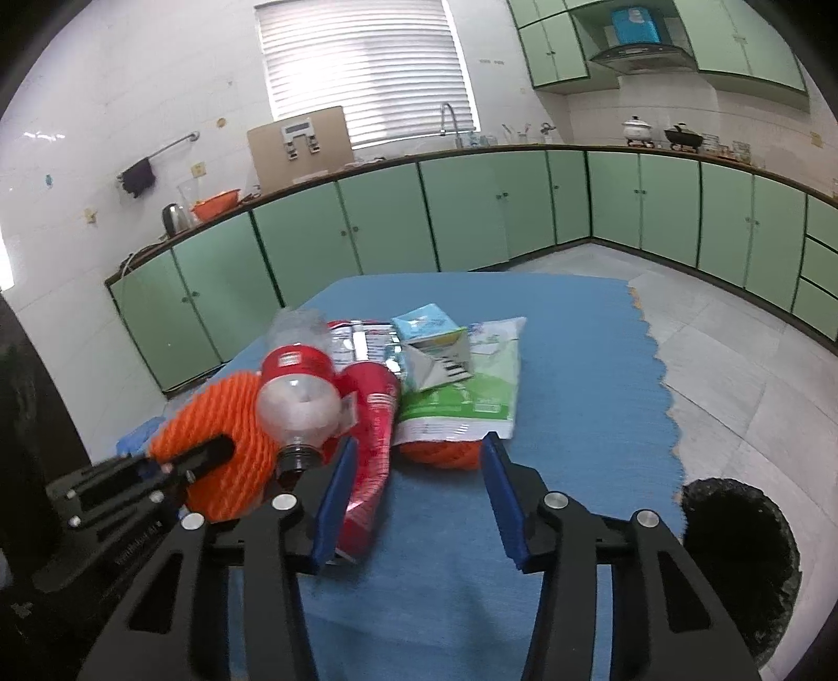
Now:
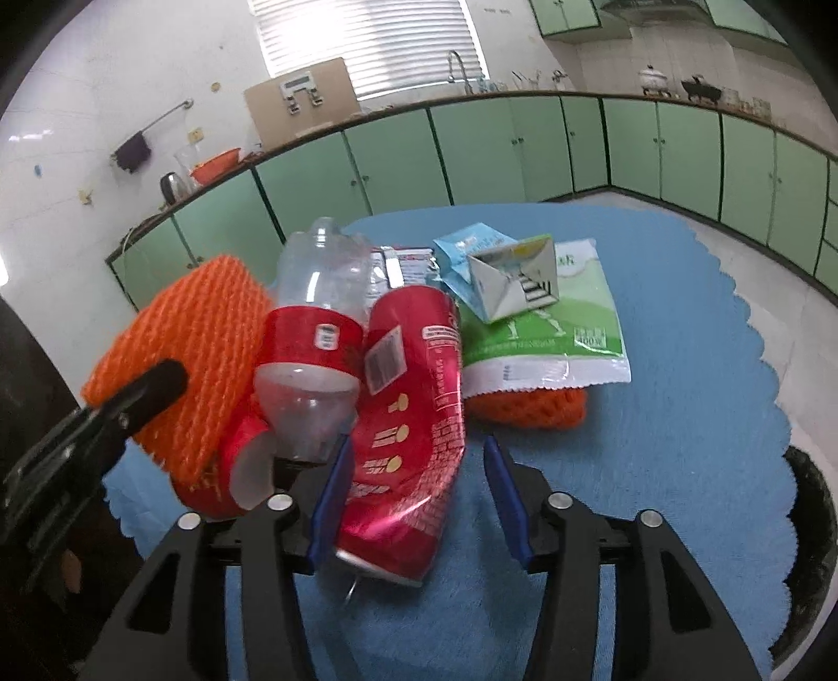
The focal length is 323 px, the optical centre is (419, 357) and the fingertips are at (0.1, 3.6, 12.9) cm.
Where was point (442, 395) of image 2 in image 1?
[376, 440]
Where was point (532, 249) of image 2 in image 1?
[449, 340]
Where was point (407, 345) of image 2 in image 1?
[358, 405]
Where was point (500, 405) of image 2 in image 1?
[422, 450]
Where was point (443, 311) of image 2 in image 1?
[384, 383]
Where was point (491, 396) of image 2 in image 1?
[415, 444]
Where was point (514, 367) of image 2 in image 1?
[430, 425]
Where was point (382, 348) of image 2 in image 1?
[342, 405]
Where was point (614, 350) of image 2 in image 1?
[503, 415]
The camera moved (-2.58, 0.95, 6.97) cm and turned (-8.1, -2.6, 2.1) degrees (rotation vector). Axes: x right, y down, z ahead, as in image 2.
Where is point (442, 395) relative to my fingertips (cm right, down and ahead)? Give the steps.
In image 1: (376, 440)
Lens distortion: small
With the camera's turn undone = (376, 440) rotated by (8.1, 2.6, -2.1) degrees = (394, 394)
Parallax in x = 394 - 442 = -48 px
Pixels from centre = 394 - 419 = -25 px
Depth = (focal length × move right - pixels from centre × move ahead) / parallax = (323 × (-2.58) - (-25) × 6.97) / (-48) = (-833.34 - (-174.25)) / (-48) = -659.09 / (-48) = 13.7 cm
Right of the camera = (x - centre x) × depth / focal length = (442 - 419) × 13.7 / 323 = 1.0 cm
Down from the camera = (y - centre y) × depth / focal length = (395 - 357) × 13.7 / 323 = 1.6 cm
Offset = (right, down, depth) - fingertips = (1.0, 1.6, 13.7) - (0.1, 3.6, 12.9) = (0.9, -2.0, 0.8) cm
Between the fingers? maybe
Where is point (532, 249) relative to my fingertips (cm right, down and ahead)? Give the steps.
In image 1: (449, 340)
Lens distortion: too large to triangulate
Depth by eye ≈ 14.9 cm
Right of the camera ≈ 5.7 cm
Down from the camera ≈ -5.5 cm
Offset = (right, down, depth) - fingertips = (5.7, -5.5, 14.9) - (0.1, 3.6, 12.9) = (5.6, -9.1, 2.0) cm
Between the fingers? no
